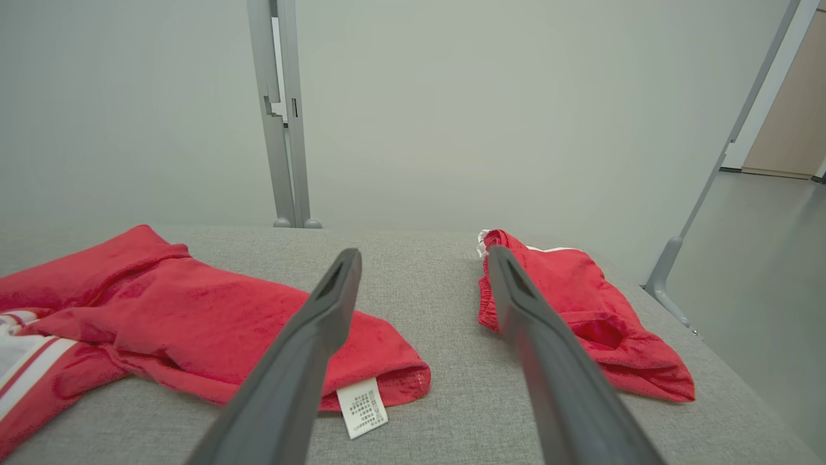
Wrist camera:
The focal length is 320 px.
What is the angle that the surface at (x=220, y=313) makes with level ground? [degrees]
22°.
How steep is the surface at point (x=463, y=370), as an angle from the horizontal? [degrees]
0°.
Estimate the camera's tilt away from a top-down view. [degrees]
62°.
